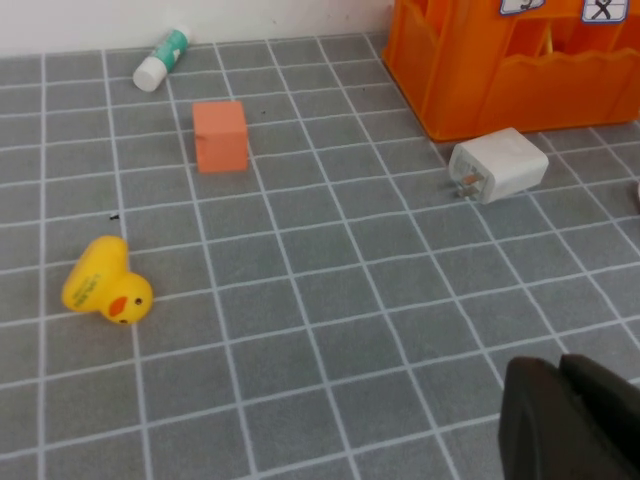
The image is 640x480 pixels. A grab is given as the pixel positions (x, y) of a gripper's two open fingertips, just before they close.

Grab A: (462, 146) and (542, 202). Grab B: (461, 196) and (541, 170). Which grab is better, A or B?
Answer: B

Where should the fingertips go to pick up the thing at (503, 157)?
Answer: [[448, 180], [549, 184]]

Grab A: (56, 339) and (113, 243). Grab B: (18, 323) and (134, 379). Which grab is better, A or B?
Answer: A

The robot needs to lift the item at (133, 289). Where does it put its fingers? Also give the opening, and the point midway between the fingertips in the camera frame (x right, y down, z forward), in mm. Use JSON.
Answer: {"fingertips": [[46, 315], [168, 283]], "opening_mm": 69, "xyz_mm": [-120, 29, 352]}

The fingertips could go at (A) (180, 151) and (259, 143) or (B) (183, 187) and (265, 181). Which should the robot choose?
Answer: A

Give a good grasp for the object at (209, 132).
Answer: [[181, 149], [259, 146]]

